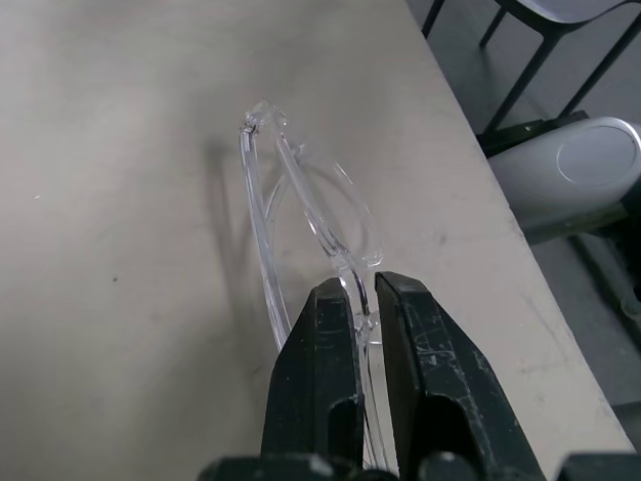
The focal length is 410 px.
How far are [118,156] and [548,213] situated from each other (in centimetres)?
34.0

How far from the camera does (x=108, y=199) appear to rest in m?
0.129

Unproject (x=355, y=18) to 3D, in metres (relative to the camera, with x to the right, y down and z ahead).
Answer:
(0.016, -0.098, 0.178)

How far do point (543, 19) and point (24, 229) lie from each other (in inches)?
28.97

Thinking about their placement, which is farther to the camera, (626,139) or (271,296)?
(626,139)

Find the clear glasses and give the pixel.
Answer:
(318, 211)

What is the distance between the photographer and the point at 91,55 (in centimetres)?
14.9

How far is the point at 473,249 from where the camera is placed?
143 mm

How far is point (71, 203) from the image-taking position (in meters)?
0.127

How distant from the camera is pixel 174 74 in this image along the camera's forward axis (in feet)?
0.494

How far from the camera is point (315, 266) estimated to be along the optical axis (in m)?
0.130

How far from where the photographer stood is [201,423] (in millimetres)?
108

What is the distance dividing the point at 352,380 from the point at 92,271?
0.092 meters

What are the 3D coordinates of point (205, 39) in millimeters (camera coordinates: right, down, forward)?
(-45, -80, 159)

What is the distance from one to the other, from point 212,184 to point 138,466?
85mm

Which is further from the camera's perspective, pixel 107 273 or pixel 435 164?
pixel 435 164

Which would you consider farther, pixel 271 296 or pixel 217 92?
pixel 217 92

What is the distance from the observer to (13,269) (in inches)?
4.54
